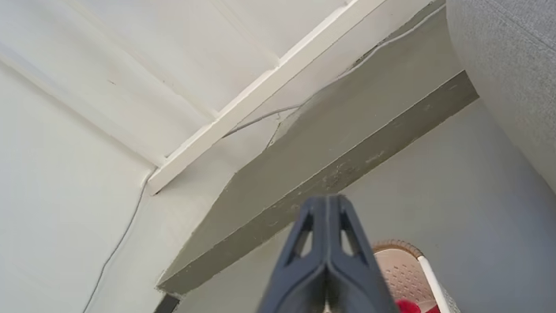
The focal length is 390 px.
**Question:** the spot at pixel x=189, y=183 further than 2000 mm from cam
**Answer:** no

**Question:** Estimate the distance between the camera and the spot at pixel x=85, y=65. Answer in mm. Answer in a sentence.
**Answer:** The camera is separated from the spot at pixel x=85, y=65 by 950 mm.

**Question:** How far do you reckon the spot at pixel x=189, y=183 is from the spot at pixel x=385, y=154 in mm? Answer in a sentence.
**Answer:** Going straight from the spot at pixel x=189, y=183 to the spot at pixel x=385, y=154 covers 552 mm.

